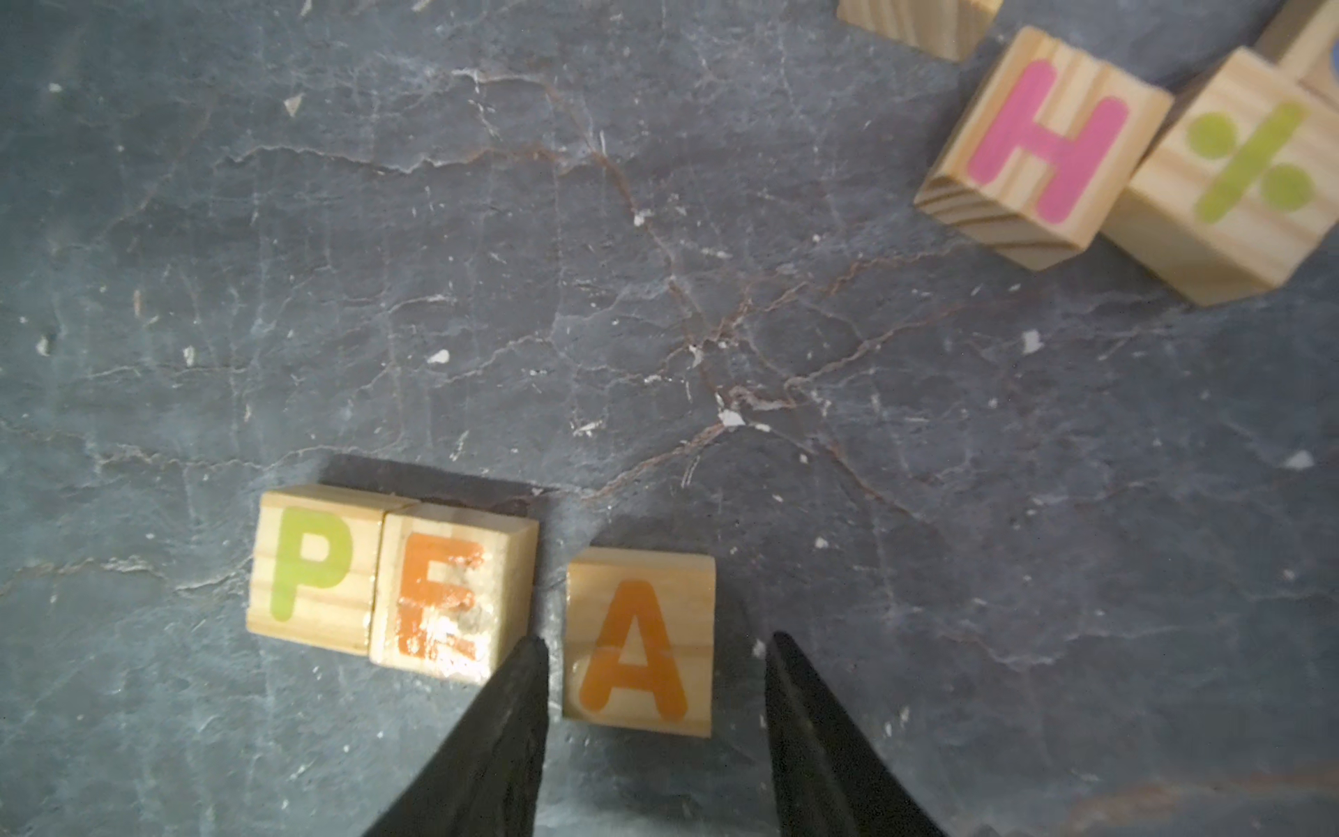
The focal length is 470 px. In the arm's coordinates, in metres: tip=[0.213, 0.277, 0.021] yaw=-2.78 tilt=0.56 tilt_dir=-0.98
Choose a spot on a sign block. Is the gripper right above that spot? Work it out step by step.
Sign block: pixel (318, 530)
Going straight down, the gripper lands at: (661, 672)
Offset right in the image ≈ -0.074 m
Offset up in the image ≈ 0.025 m
Image right, in the arm's axes = (cos(yaw), sin(yaw)) = (cos(-2.78), sin(-2.78)) = (-0.935, -0.354)
Image up, in the arm's axes = (-sin(yaw), cos(yaw)) = (0.354, -0.935)
Move = offset right × image right + offset up × image up = -0.074 × (-0.935, -0.354) + 0.025 × (0.354, -0.935) = (0.078, 0.003) m
Goal = tip + move = (0.213, 0.277) + (0.078, 0.003) = (0.291, 0.280) m
Length of the move = √(0.078² + 0.003²) = 0.078 m
Lined up (within 0.02 m)? 0.078 ≥ 0.02, so no
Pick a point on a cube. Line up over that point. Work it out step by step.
Cube: pixel (457, 556)
Going straight down, the gripper lands at: (661, 672)
Offset right in the image ≈ -0.043 m
Offset up in the image ≈ 0.020 m
Image right, in the arm's axes = (cos(yaw), sin(yaw)) = (cos(-2.78), sin(-2.78)) = (-0.935, -0.354)
Image up, in the arm's axes = (-sin(yaw), cos(yaw)) = (0.354, -0.935)
Move = offset right × image right + offset up × image up = -0.043 × (-0.935, -0.354) + 0.020 × (0.354, -0.935) = (0.047, -0.003) m
Goal = tip + move = (0.213, 0.277) + (0.047, -0.003) = (0.260, 0.274) m
Length of the move = √(0.047² + (-0.003)²) = 0.047 m
Lined up already (within 0.02 m)? 0.047 ≥ 0.02, so no
